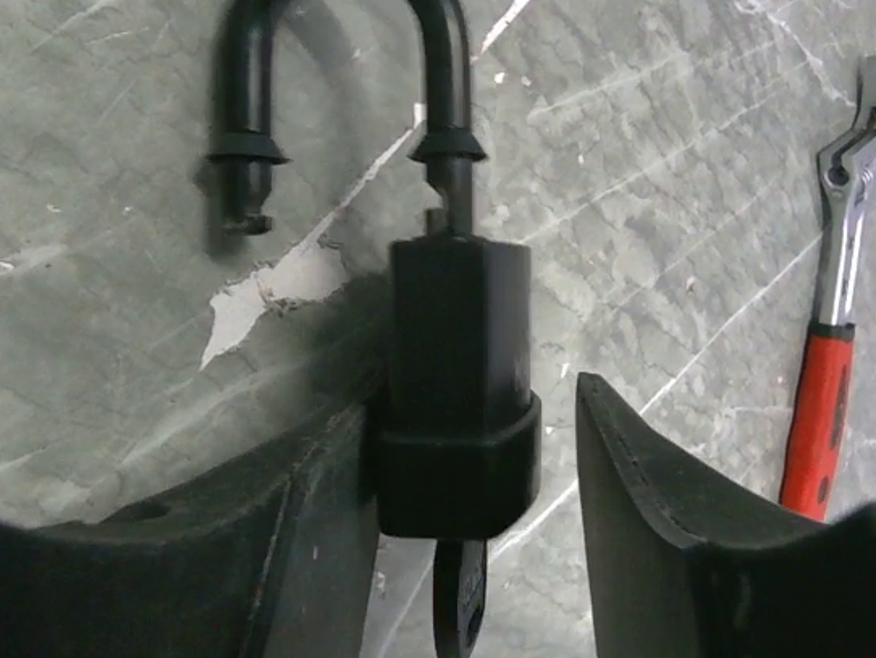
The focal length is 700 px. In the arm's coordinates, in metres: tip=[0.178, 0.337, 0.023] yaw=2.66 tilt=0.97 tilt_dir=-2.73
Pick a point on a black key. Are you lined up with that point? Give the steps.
Black key: pixel (463, 613)
Going straight down, the gripper lands at: (428, 367)
Gap right in the picture ≈ -0.019 m, after correcting for the viewing angle (in raw pixels, the point is right of the landing spot)
Gap up in the picture ≈ -0.036 m
Picture right, in the arm's axes = (cos(yaw), sin(yaw)) = (cos(2.66), sin(2.66)) = (-0.886, 0.463)
Picture up, in the arm's axes = (-sin(yaw), cos(yaw)) = (-0.463, -0.886)
Move = gap right · picture right + gap up · picture up = -0.019 · (-0.886, 0.463) + (-0.036) · (-0.463, -0.886) = (0.034, 0.023) m
New position = tip + move = (0.178, 0.337) + (0.034, 0.023) = (0.212, 0.360) m
Distance to move = √(0.034² + 0.023²) = 0.041 m
Lined up (within 0.02 m)? 0.041 ≥ 0.02, so no
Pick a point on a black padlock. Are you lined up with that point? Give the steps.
Black padlock: pixel (454, 382)
Going straight down, the gripper lands at: (428, 367)
Gap right in the picture ≈ -0.025 m, after correcting for the viewing angle (in raw pixels, the point is right of the landing spot)
Gap up in the picture ≈ 0.011 m, after correcting for the viewing angle (in raw pixels, the point is below the landing spot)
Picture right, in the arm's axes = (cos(yaw), sin(yaw)) = (cos(2.66), sin(2.66)) = (-0.886, 0.463)
Picture up, in the arm's axes = (-sin(yaw), cos(yaw)) = (-0.463, -0.886)
Move = gap right · picture right + gap up · picture up = -0.025 · (-0.886, 0.463) + 0.011 · (-0.463, -0.886) = (0.017, -0.021) m
New position = tip + move = (0.178, 0.337) + (0.017, -0.021) = (0.195, 0.316) m
Distance to move = √(0.017² + (-0.021)²) = 0.027 m
Lined up (within 0.02 m)? 0.027 ≥ 0.02, so no
